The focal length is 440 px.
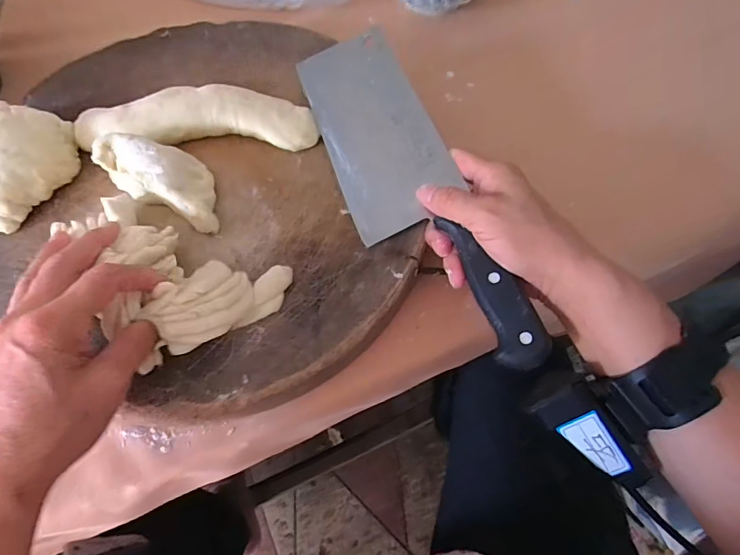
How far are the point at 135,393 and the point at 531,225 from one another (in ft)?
0.834

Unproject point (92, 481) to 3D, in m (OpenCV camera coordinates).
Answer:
(-0.176, 0.129, 0.280)

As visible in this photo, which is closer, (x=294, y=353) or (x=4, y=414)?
(x=4, y=414)

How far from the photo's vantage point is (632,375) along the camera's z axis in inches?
10.02

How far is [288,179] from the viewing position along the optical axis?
336mm

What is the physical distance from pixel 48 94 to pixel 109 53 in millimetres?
65

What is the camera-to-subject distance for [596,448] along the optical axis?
0.855ft

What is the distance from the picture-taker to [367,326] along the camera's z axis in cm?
28.6

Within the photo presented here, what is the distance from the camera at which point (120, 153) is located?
1.016 feet

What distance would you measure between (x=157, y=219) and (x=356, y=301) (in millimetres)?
155

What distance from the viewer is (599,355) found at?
268mm

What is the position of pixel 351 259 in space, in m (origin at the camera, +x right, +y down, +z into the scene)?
(-0.013, -0.013, 0.305)

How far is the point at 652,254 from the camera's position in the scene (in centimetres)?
63.9

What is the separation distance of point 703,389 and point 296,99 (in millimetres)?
343

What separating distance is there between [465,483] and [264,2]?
0.540 m

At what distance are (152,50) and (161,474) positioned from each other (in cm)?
35.7

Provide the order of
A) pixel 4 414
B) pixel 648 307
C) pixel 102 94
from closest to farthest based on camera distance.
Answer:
pixel 4 414 < pixel 648 307 < pixel 102 94

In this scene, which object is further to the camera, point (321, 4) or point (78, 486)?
point (321, 4)

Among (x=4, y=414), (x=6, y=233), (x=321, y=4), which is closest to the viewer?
(x=4, y=414)

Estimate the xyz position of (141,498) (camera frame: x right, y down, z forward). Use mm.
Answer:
(-147, 142, 284)

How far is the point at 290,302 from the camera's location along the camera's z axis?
293 mm

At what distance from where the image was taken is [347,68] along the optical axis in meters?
0.358
